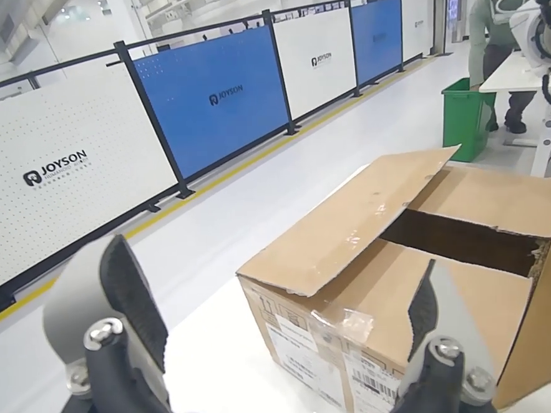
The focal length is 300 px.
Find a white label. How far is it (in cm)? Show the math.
Location: (296, 356)
Endpoints: (271, 339), (343, 393)
Span in pixels = sqrt((343 - 271)**2 + (393 - 339)**2) = 90 px
Actual span ~ 9.7 cm
Depth = focal length * actual span / span in pixels = 300 * 9.7 / 90 = 32.3 cm
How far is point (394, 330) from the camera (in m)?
0.22
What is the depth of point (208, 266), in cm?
168.1
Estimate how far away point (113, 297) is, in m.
0.09
